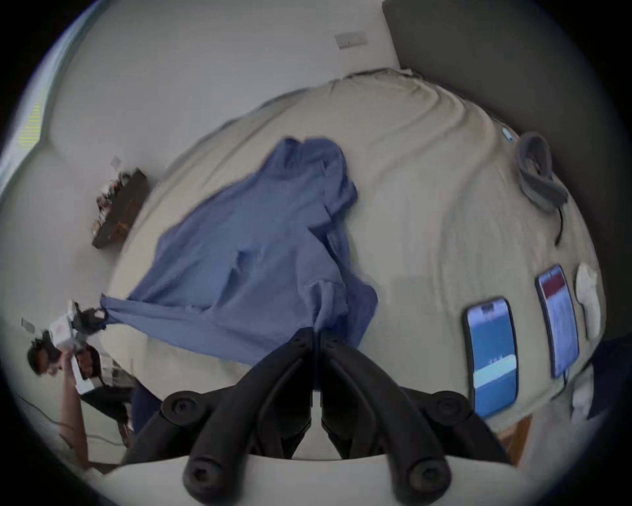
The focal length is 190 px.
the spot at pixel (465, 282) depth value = 18.9 cm
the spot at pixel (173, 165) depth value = 111.4 cm
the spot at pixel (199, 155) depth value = 85.0 cm
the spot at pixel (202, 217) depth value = 41.6 cm
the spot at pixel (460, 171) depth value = 26.0 cm
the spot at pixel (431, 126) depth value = 34.2 cm
